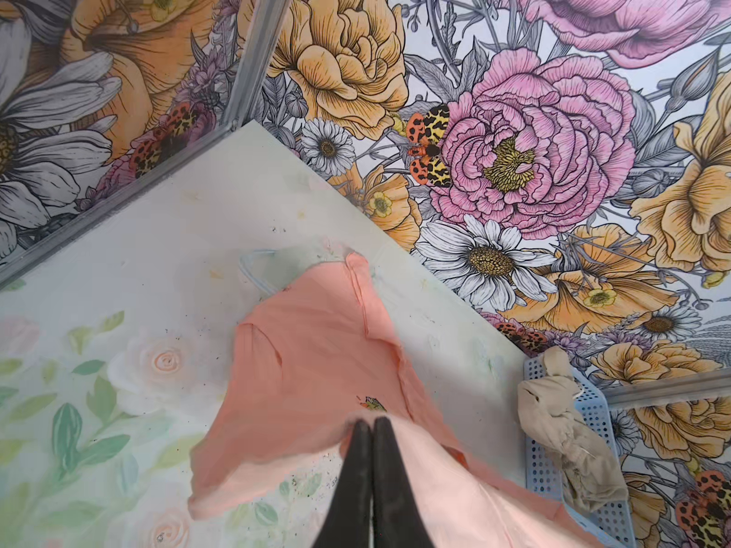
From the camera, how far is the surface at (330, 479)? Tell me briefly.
46.1 centimetres, roughly.
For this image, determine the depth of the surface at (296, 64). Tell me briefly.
Around 58.3 centimetres.
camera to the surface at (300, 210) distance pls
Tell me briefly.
64.0 centimetres or so.
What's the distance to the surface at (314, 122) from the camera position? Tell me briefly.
65.1 centimetres from the camera.
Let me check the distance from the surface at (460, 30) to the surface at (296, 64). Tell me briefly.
Just about 30.5 centimetres.
